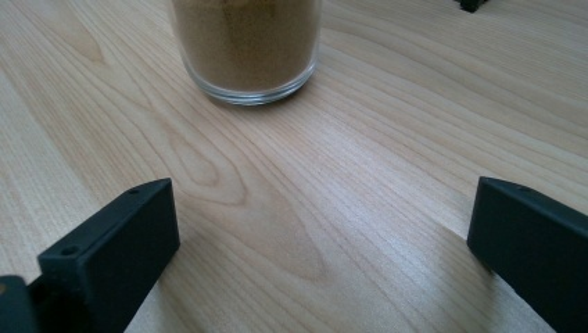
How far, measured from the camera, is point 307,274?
0.291ft

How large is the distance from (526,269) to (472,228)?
20 mm

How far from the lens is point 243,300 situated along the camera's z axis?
8.4 cm

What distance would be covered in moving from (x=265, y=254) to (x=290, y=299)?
1.5cm

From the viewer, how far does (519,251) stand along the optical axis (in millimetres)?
68

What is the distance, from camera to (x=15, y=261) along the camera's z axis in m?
0.085

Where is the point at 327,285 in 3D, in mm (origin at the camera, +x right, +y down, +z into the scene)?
(10, 34, 87)

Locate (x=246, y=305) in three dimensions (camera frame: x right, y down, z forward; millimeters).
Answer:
(-13, 39, 83)

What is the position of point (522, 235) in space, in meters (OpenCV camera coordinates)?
(0.051, 0.015, 0.067)

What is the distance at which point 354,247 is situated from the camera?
0.307 feet

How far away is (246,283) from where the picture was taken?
87 mm

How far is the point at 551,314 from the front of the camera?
0.201ft

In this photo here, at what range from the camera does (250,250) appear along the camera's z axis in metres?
0.093

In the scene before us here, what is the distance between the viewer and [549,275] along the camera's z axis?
0.062m
